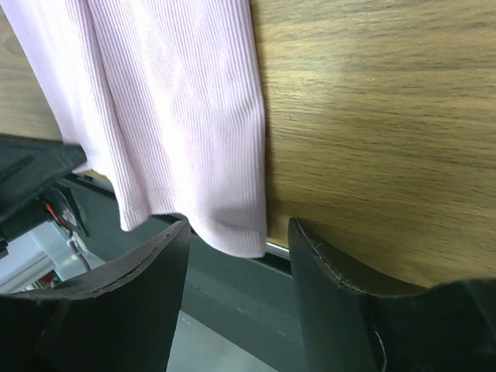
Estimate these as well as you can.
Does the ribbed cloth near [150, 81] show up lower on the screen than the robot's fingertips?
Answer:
No.
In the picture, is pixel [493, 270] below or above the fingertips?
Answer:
Below.
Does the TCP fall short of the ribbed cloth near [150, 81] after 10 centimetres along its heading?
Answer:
No.
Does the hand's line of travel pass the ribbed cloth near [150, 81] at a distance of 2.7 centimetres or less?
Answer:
No.
